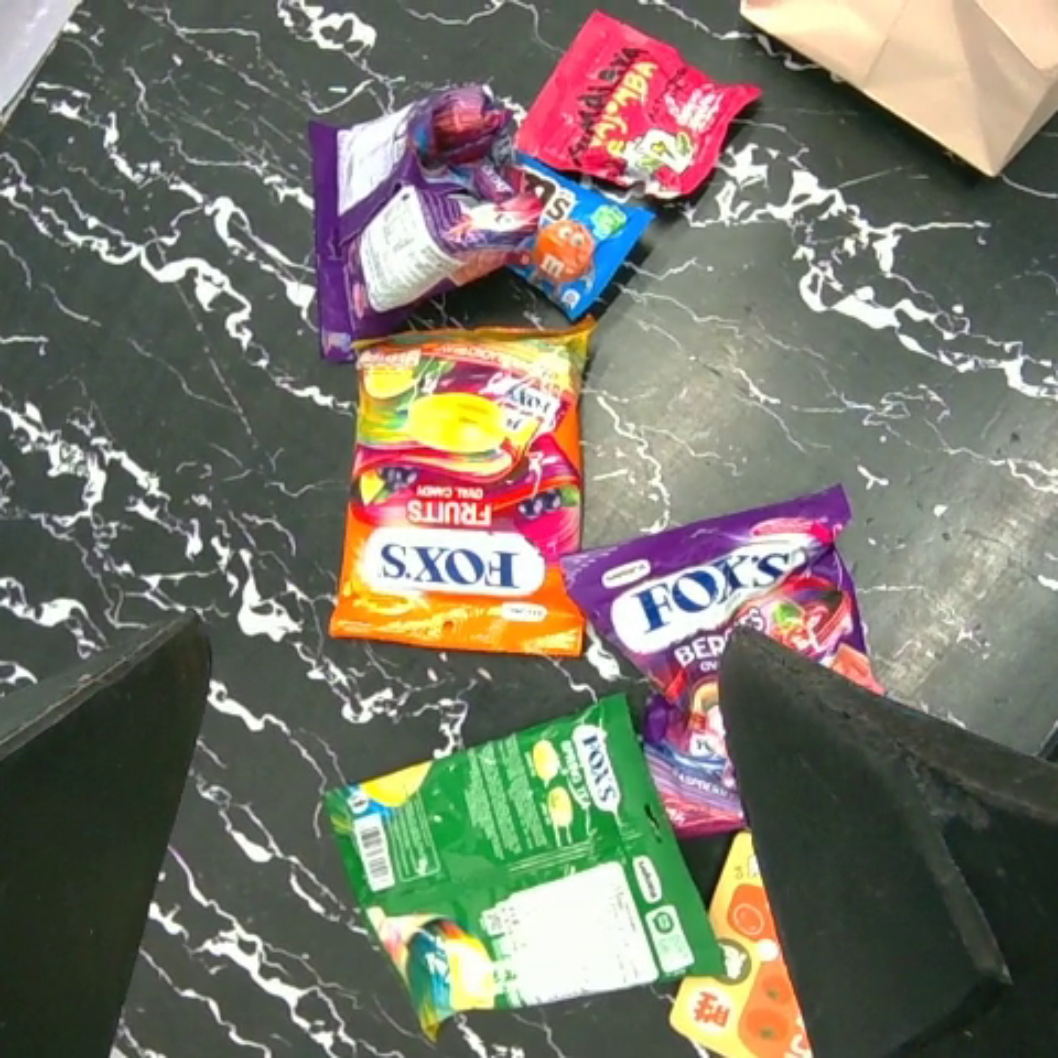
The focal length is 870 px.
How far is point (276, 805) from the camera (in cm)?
48.5
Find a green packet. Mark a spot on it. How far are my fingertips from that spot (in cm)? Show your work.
Where the fingertips would meet: at (457, 645), depth: about 14.9 cm
Green packet: at (521, 880), depth: about 42.5 cm
Forward = object depth - fingertip depth = 42.5 - 14.9 = 27.6 cm
Right of the fingertips: about 2.8 cm
Down from the fingertips: about 15.2 cm
Total distance = sqrt(forward^2 + right^2 + down^2) = sqrt(27.6^2 + 2.8^2 + 15.2^2) = 31.6 cm
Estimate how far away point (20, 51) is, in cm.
55.9
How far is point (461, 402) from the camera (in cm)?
44.4
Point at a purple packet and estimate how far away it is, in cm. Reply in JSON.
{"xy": [419, 214], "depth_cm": 39.6}
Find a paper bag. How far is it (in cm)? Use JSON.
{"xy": [977, 71], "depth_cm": 36.4}
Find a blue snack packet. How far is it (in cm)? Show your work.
Pixel: (589, 230)
Edge pixels: (540, 290), (584, 189)
Size in pixels = sqrt((584 - 540)^2 + (290 - 189)^2) = 110 px
Actual size: about 5.5 cm
Distance from the camera = focal length * actual size / size in pixels = 870 * 5.5 / 110 = 43.5 cm
